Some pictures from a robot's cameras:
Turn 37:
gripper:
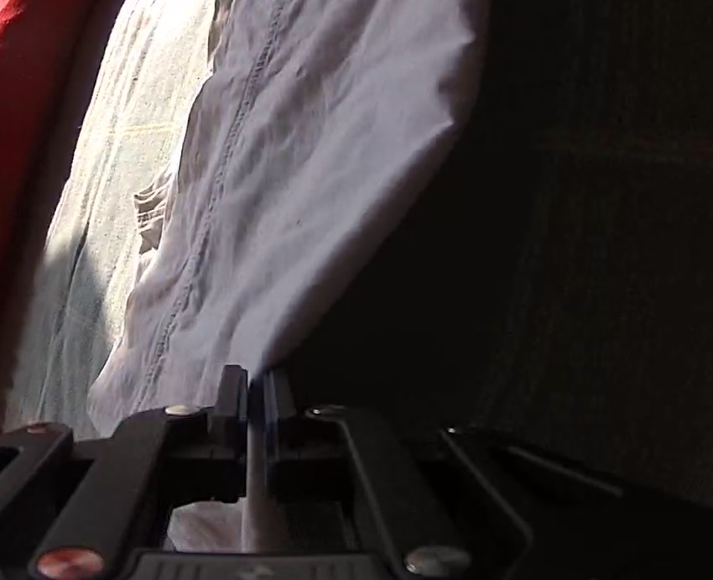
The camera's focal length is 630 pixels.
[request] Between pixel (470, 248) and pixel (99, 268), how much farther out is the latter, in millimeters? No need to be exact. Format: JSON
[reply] {"answer_mm": 239}
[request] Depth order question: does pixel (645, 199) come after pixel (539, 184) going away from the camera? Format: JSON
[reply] {"answer": false}
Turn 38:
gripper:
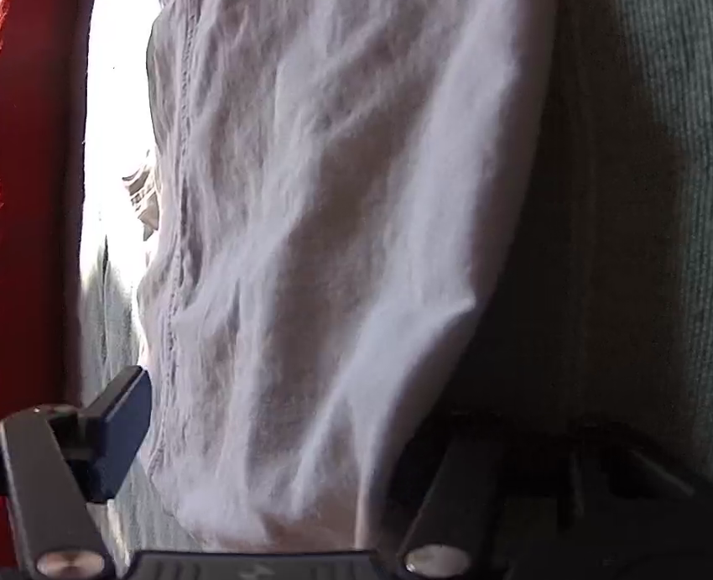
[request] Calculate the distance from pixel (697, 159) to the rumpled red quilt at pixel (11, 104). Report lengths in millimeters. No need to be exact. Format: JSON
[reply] {"answer_mm": 690}
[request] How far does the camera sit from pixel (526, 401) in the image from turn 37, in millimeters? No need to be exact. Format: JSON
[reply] {"answer_mm": 192}
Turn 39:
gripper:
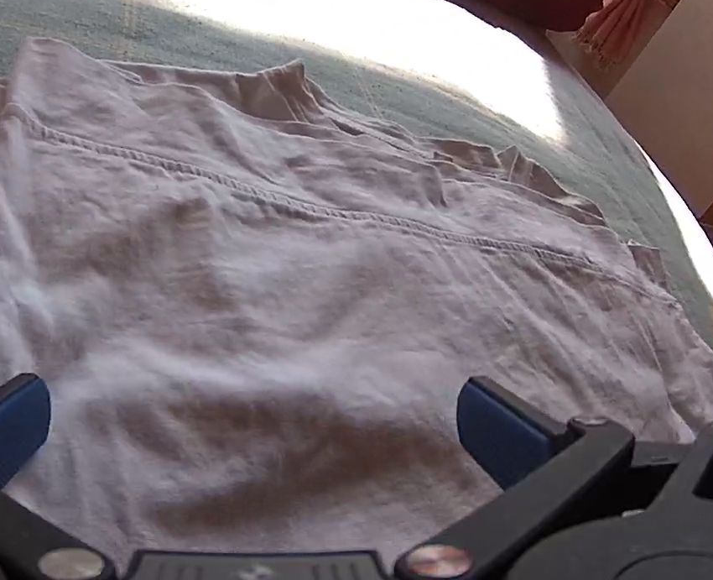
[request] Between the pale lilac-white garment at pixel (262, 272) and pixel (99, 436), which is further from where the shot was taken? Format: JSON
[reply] {"answer": "pale lilac-white garment at pixel (262, 272)"}
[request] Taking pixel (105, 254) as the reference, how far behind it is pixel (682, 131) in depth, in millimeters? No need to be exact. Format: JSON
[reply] {"answer_mm": 1543}
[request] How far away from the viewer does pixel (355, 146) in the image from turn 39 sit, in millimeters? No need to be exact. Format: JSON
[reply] {"answer_mm": 324}
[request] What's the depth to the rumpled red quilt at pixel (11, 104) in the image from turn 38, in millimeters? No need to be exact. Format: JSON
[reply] {"answer_mm": 593}
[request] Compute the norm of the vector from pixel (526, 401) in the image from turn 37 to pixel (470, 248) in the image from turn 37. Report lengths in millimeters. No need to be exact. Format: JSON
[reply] {"answer_mm": 59}
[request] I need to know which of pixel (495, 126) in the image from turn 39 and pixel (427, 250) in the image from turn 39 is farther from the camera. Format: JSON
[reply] {"answer": "pixel (495, 126) in the image from turn 39"}
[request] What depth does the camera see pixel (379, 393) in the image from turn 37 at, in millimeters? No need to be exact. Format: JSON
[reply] {"answer_mm": 234}
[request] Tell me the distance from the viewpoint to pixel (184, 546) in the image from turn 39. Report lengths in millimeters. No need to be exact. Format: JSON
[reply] {"answer_mm": 153}
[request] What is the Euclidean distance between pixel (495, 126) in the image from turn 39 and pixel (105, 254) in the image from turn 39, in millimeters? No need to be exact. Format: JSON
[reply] {"answer_mm": 381}
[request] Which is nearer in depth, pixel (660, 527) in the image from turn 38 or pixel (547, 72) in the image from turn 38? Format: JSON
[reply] {"answer": "pixel (660, 527) in the image from turn 38"}
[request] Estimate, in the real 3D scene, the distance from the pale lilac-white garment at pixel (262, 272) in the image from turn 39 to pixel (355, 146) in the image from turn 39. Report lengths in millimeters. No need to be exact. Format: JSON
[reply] {"answer_mm": 121}
